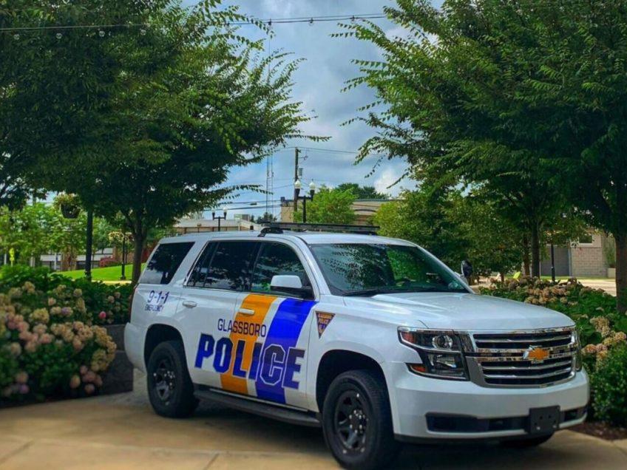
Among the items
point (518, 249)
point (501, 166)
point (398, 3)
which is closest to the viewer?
point (501, 166)

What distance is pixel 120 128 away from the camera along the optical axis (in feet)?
30.1

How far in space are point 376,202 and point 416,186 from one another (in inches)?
1946

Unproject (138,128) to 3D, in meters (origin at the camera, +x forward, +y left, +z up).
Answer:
(10.21, 2.50, 1.53)

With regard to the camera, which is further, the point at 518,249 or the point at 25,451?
the point at 518,249

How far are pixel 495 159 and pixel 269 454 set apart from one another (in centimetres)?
503

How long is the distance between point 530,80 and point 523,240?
13.5 metres

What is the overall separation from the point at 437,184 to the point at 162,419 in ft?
23.2

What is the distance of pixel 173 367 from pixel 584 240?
19.4 meters

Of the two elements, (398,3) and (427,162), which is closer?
(398,3)

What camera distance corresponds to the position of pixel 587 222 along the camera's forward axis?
1003cm

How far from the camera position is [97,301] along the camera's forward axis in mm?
10742

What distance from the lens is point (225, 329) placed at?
6.64 m

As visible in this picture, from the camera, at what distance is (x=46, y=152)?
8.38m

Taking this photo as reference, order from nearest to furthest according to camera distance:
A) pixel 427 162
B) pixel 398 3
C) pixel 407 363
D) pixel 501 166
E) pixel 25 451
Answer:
pixel 407 363 → pixel 25 451 → pixel 501 166 → pixel 398 3 → pixel 427 162

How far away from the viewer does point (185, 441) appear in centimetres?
632

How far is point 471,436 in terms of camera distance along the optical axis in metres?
4.77

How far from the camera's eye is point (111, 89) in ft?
28.3

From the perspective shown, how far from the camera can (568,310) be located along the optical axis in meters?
8.78

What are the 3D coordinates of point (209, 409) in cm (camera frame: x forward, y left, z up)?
(782, 115, -193)

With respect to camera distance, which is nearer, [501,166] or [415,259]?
[415,259]

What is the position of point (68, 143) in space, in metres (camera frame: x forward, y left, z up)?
(8.54, 2.92, 1.09)

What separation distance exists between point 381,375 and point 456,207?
1706cm
